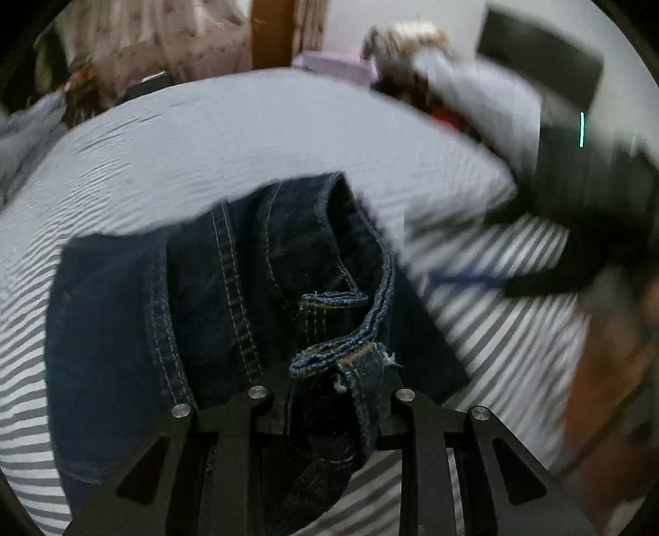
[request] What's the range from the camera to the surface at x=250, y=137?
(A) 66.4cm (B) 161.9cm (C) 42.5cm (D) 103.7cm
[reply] C
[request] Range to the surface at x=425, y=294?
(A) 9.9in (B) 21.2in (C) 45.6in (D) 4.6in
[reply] A
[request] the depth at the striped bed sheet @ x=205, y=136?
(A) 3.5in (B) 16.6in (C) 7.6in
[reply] B
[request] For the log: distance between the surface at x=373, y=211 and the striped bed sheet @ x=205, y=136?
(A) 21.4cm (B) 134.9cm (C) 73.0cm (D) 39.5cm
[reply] D
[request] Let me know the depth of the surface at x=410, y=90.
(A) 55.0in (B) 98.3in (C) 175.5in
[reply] A
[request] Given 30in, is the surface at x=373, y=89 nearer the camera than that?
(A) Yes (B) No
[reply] B
